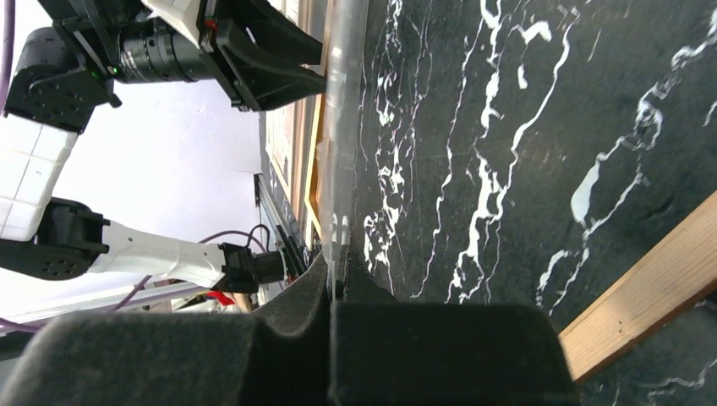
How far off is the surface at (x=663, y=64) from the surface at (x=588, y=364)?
approx 12.5 cm
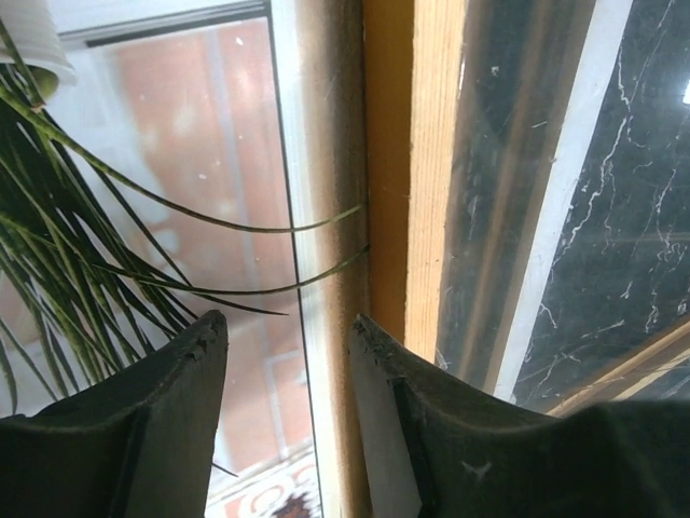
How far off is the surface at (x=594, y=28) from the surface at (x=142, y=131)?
approx 15.2 cm
